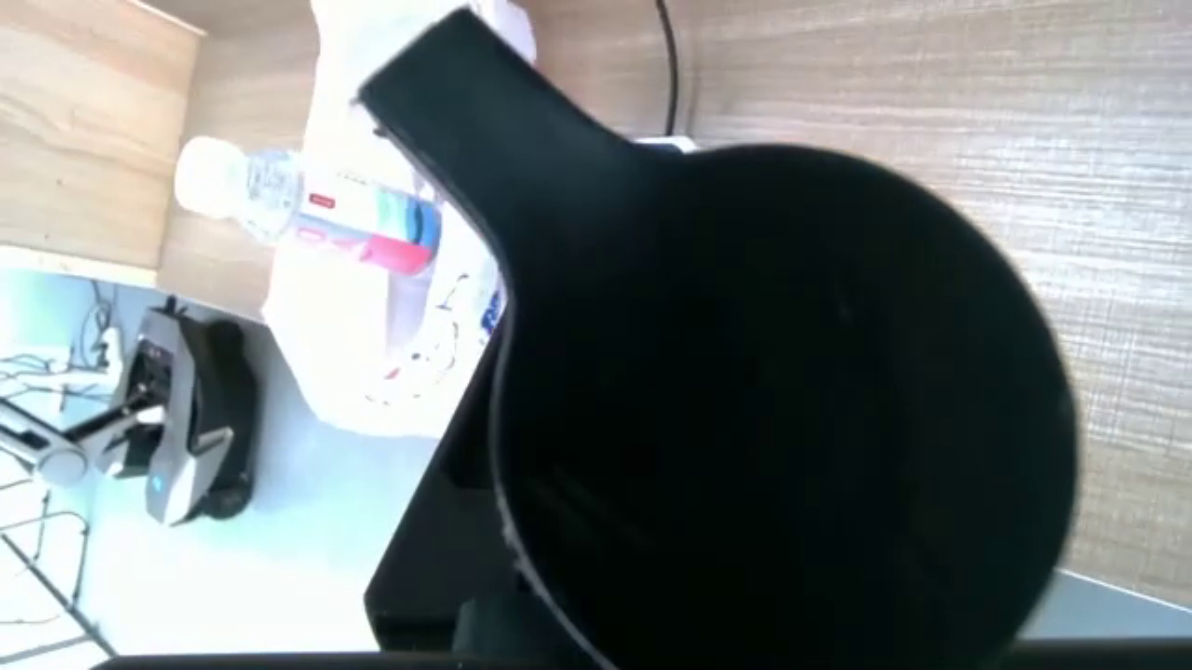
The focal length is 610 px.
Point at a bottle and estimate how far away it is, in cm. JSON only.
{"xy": [291, 198], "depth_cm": 34.0}
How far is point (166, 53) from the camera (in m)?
0.736
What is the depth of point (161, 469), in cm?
169.6
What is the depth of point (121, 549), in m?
2.221
